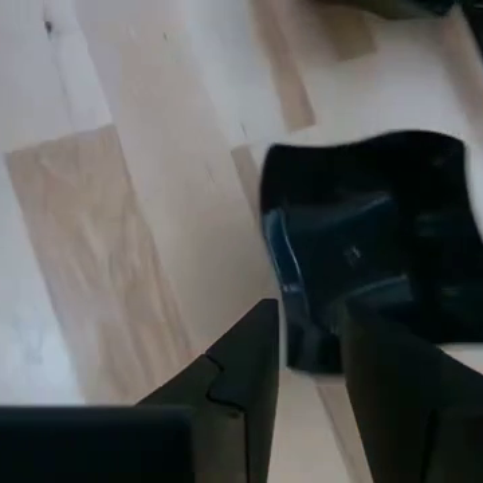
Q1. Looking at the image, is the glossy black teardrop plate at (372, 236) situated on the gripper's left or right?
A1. right

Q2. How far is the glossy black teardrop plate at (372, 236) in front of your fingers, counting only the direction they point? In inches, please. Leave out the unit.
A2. 3.3

